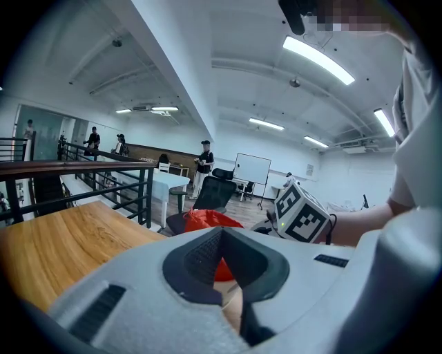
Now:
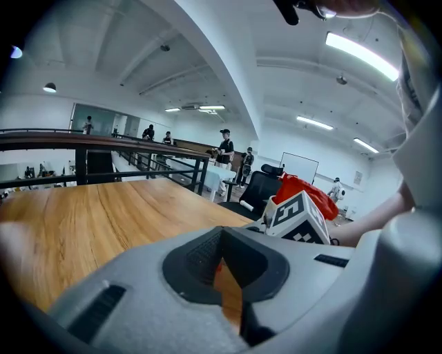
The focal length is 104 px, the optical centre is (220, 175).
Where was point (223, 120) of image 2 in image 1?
[177, 122]
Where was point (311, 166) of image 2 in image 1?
[264, 164]
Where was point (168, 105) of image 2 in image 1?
[120, 106]
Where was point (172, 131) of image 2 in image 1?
[124, 134]
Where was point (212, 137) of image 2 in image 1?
[165, 140]
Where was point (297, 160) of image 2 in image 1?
[251, 159]
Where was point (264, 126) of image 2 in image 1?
[219, 127]
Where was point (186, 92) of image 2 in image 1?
[138, 92]
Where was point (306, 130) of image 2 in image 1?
[259, 131]
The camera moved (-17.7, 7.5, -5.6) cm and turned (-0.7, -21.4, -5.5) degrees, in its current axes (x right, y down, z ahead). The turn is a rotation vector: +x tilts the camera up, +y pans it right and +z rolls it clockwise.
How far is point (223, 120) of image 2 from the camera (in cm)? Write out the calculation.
Match in image 1: (177, 122)
Lens distortion: too large to triangulate
Estimated depth ≈ 478.4 cm
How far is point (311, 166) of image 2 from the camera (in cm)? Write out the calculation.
Match in image 1: (264, 164)
Lens distortion: too large to triangulate
Estimated depth ≈ 275.4 cm
